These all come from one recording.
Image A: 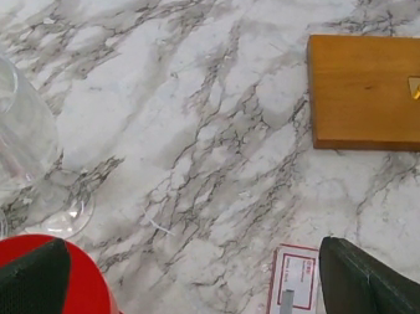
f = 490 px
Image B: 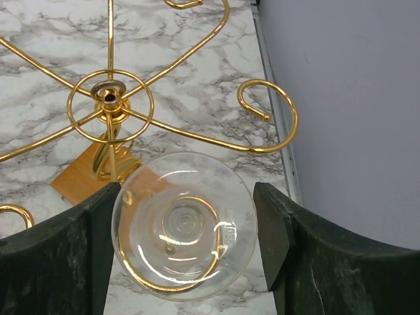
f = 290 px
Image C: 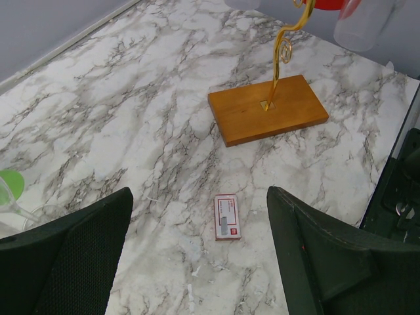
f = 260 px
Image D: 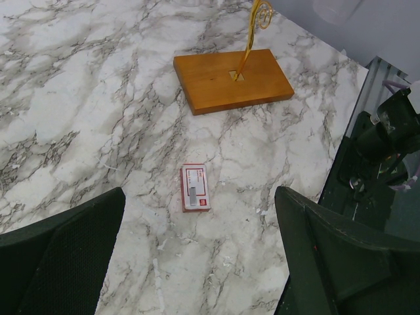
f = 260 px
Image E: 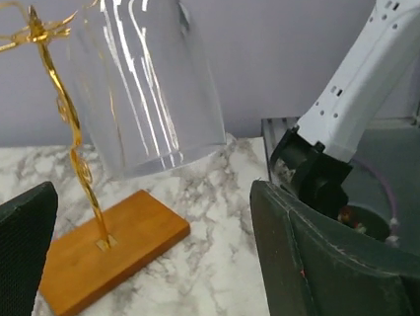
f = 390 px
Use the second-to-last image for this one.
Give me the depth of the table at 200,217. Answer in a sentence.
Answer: The table at 200,217 sits about 373 mm away.
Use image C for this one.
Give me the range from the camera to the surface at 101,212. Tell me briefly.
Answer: About 105 mm.
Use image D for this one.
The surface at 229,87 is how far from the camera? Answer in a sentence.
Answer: Its depth is about 469 mm.
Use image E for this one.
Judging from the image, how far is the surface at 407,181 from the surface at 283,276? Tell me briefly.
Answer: Looks like 595 mm.
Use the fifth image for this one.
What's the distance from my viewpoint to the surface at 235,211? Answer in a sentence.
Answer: I'd say 604 mm.
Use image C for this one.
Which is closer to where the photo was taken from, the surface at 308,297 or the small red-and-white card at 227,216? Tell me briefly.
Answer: Should be the surface at 308,297.
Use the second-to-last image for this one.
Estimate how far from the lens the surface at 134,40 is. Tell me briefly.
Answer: Somewhere near 486 mm.
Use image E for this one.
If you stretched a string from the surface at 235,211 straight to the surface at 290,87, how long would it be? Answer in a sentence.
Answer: My estimate is 302 mm.
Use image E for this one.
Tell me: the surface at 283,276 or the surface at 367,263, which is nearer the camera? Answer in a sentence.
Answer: The surface at 367,263 is closer.
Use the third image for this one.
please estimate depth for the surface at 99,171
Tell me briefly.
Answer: 445 mm from the camera.
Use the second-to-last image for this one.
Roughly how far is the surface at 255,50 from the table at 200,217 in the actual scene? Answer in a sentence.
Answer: That's roughly 391 mm.
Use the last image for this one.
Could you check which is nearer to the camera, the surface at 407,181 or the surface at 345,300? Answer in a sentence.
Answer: The surface at 345,300 is nearer the lens.
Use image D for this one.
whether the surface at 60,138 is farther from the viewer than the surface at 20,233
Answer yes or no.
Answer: Yes.
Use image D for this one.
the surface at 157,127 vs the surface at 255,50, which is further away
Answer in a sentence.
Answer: It's the surface at 255,50.
